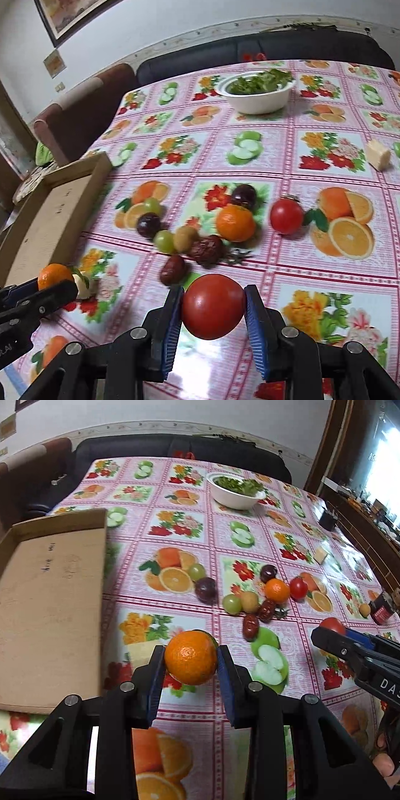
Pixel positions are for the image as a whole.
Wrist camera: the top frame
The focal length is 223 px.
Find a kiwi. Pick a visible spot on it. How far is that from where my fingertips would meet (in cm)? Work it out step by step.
Where the fingertips would meet: at (214, 294), depth ≈ 12.9 cm
Kiwi: at (187, 238), depth ≈ 20.5 cm
Forward = object depth - fingertip depth = 20.5 - 12.9 = 7.6 cm
Right of the fingertips ≈ -2.4 cm
Down from the fingertips ≈ -3.2 cm
Distance = √(forward² + right² + down²) = √(7.6² + (-2.4)² + (-3.2)²) = 8.6 cm
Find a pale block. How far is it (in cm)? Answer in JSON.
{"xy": [378, 156], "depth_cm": 20.2}
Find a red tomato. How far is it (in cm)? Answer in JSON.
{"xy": [212, 307], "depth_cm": 9.9}
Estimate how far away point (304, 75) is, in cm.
38.4
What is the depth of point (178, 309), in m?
0.098
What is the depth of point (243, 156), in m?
0.291
